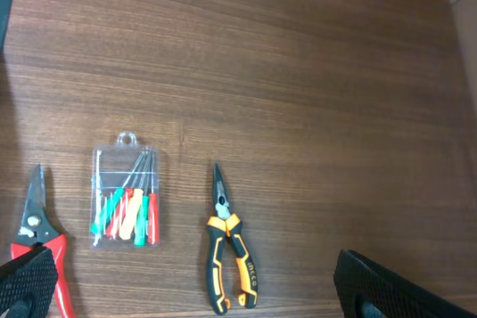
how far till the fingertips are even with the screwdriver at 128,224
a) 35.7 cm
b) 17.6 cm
b
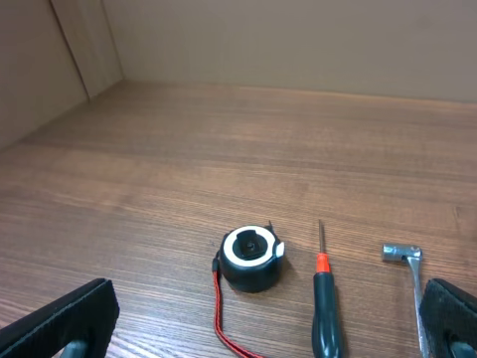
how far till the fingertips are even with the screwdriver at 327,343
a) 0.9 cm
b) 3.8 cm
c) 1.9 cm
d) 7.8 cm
d
